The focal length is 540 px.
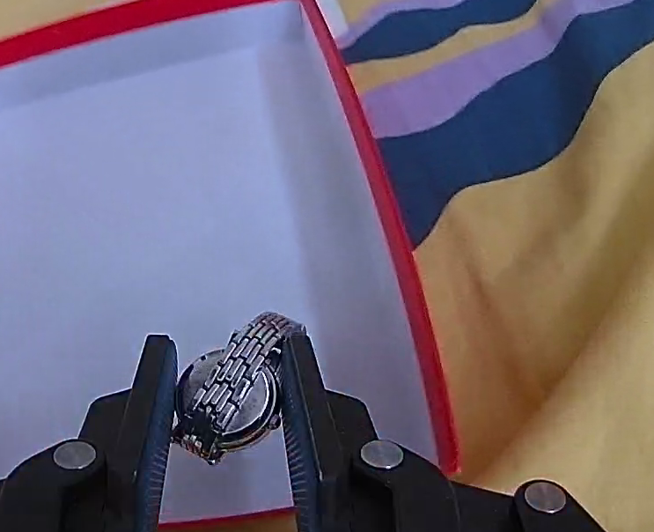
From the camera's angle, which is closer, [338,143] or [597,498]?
[597,498]

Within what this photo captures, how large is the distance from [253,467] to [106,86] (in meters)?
0.185

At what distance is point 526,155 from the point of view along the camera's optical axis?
0.192 meters

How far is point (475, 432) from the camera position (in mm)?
145

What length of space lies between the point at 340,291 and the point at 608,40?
0.164m

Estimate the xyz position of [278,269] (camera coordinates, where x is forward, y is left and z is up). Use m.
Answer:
(0.181, 0.016, -0.001)

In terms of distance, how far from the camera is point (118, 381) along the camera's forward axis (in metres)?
0.164

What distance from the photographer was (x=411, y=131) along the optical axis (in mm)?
204

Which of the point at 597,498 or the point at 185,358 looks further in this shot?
the point at 185,358

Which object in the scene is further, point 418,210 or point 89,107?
point 89,107

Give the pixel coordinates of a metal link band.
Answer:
(233, 388)

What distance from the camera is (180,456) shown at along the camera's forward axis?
0.151 m

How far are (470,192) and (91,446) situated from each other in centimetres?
15.0

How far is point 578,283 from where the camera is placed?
157 mm

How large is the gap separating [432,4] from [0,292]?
0.234 meters

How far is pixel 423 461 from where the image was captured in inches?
3.28

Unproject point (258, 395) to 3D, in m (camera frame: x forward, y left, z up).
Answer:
(0.111, 0.014, -0.027)

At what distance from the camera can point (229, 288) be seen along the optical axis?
0.179 metres
